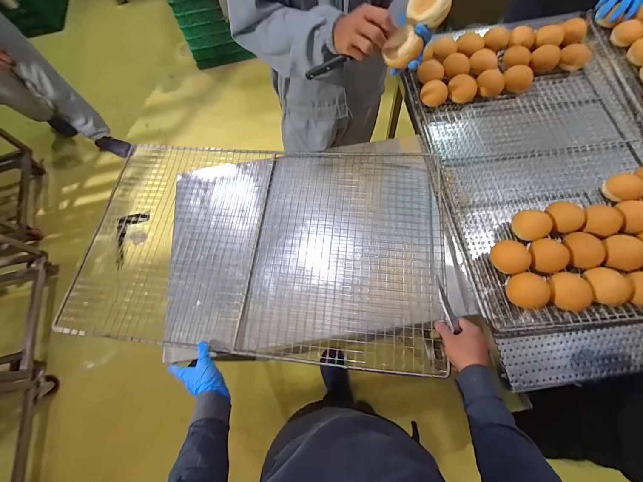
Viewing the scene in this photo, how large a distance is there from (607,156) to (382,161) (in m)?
0.584

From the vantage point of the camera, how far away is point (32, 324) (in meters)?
1.444

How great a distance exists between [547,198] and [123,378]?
201.0 cm

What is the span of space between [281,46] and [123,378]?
1771mm

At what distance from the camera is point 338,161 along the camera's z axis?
809 millimetres

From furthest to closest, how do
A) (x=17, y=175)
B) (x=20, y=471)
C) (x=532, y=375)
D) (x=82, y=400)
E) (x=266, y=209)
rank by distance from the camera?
(x=17, y=175)
(x=82, y=400)
(x=20, y=471)
(x=266, y=209)
(x=532, y=375)

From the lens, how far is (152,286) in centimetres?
110.9

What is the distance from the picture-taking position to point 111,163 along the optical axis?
6.524 feet

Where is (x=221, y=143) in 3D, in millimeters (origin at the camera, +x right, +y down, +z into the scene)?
(-667, -656, 1956)

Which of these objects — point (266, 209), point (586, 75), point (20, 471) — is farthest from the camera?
point (20, 471)

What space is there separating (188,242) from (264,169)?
28.5 centimetres

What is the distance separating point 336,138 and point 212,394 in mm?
827

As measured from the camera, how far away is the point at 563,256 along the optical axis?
60.6 cm

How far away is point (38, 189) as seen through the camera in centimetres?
179.6

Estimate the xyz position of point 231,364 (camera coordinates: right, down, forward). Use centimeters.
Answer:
(-37.3, 51.6, 121.9)

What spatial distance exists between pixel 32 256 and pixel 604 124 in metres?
2.332

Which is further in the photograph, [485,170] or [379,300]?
[485,170]

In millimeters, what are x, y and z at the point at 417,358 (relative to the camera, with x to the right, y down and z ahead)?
(190, 233, 580)

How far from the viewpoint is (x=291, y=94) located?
877 mm

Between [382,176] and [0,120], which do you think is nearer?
[382,176]

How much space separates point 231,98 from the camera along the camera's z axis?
77.85 inches

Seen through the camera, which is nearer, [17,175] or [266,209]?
[266,209]

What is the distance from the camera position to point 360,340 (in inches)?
24.19
